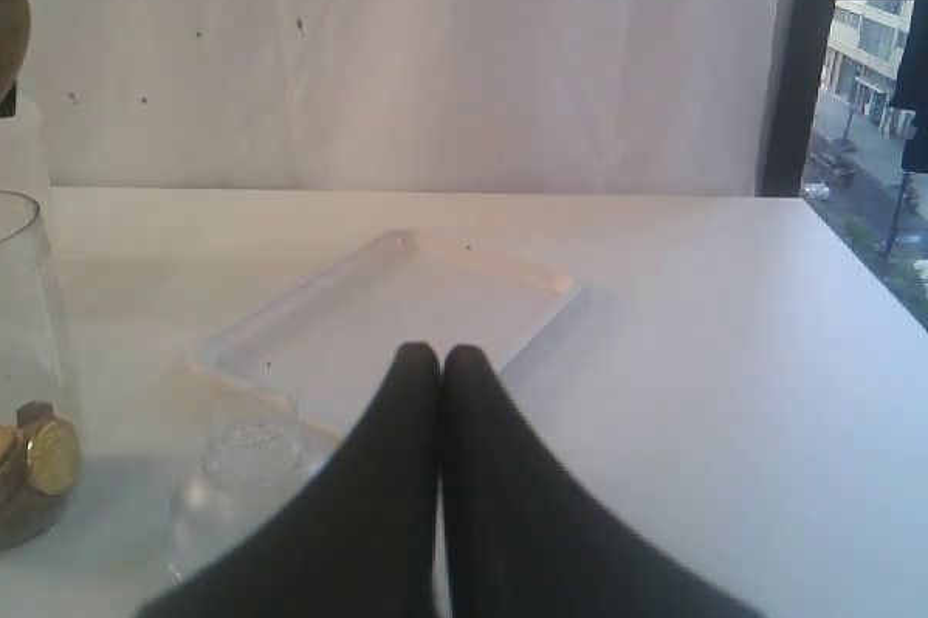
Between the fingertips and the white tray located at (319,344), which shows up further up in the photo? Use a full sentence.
The white tray located at (319,344) is further up in the photo.
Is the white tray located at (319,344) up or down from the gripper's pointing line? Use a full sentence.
For pointing at the white tray located at (319,344), the required vertical shift in the tool frame is down.
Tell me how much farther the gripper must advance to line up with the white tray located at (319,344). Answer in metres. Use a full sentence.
Depth-wise, along the approach, the white tray located at (319,344) lies in front of the fingers by 0.348 m.
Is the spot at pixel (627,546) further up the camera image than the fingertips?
No.
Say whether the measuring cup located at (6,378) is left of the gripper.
yes
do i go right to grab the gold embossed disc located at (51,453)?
no
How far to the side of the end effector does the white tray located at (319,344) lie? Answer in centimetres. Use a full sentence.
The sideways correction needed to align the end effector with the white tray located at (319,344) is 7.1 cm left.
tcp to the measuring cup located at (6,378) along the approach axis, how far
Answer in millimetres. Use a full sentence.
In the pointing direction, the distance still to close between the jaws and the measuring cup located at (6,378) is 191 mm.
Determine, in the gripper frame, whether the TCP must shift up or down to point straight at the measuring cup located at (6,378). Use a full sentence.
To aim directly at the measuring cup located at (6,378), the end effector must shift, in its own frame, down.
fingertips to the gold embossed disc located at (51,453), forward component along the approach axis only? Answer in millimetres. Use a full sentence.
To be level with the gold embossed disc located at (51,453), the gripper must still advance 199 mm.
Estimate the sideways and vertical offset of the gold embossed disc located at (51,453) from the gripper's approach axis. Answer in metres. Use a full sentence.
The alignment correction needed for the gold embossed disc located at (51,453) in gripper coordinates is 0.175 m left and 0.154 m down.
